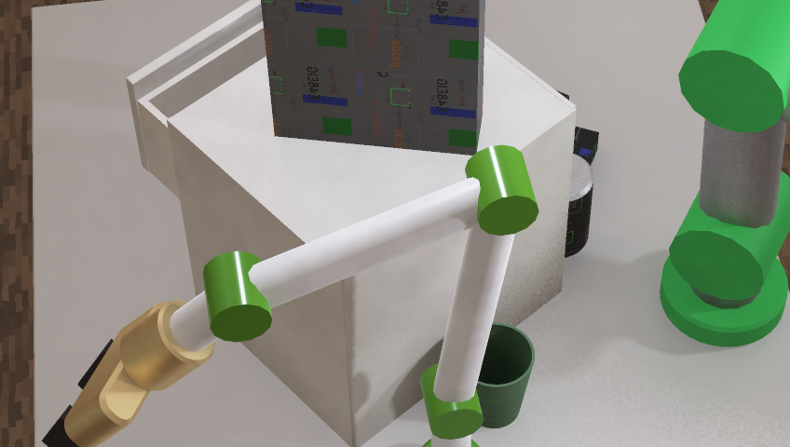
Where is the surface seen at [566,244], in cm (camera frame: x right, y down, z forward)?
(19.4, 2.4, 218.6)

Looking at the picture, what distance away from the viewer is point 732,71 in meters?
1.82

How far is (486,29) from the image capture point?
8.005ft

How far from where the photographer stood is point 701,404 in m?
2.08

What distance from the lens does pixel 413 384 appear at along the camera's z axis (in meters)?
2.06

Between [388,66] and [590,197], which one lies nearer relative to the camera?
[388,66]

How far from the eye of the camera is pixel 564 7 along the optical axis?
2461mm

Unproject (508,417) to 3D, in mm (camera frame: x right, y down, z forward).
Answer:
(120, 206, 2054)

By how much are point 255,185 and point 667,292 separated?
0.52 meters

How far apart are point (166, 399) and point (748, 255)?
2.105ft

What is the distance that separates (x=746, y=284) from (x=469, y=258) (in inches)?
17.17

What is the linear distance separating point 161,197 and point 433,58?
579 millimetres

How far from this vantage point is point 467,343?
5.940 feet

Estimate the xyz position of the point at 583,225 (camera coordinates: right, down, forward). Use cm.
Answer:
(21.2, 0.3, 217.7)

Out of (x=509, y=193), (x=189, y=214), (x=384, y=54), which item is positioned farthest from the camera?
(x=189, y=214)

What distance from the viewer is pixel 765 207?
6.547 ft

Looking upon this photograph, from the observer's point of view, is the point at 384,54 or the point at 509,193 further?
the point at 384,54

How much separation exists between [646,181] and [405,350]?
1.445ft

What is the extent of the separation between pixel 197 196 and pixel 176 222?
0.26m

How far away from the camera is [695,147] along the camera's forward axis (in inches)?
90.97

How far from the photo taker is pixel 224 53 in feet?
6.72

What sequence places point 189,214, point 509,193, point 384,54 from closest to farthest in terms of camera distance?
point 509,193, point 384,54, point 189,214

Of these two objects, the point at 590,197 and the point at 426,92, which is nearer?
the point at 426,92
